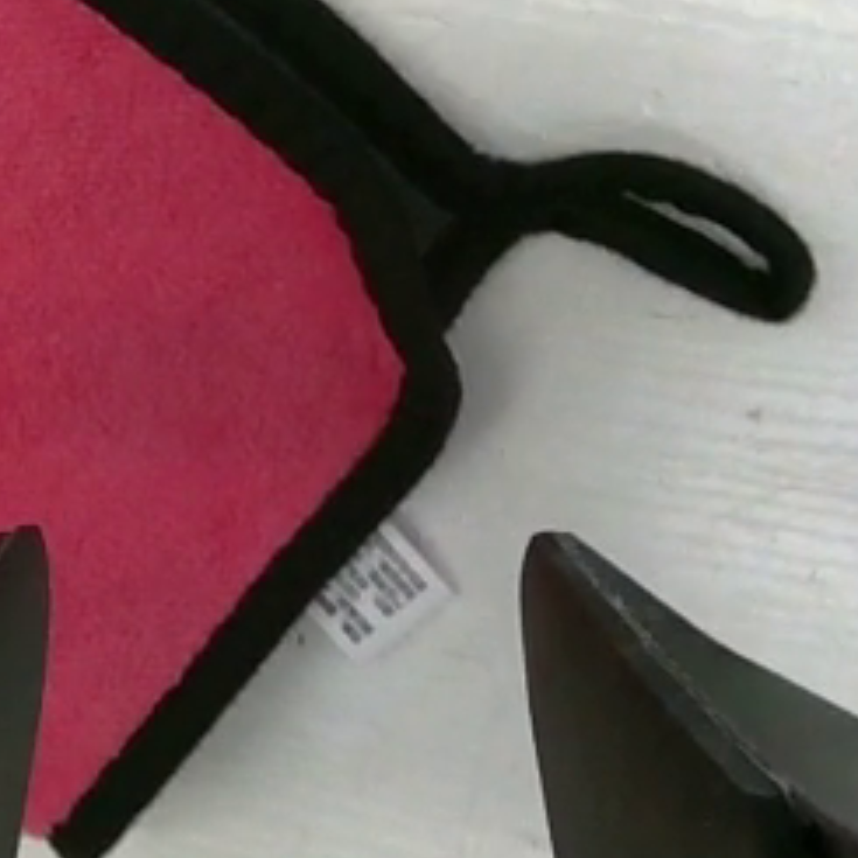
The breadth of the white label is about 21 mm.
The distance between the lens and the white label is 230 mm.
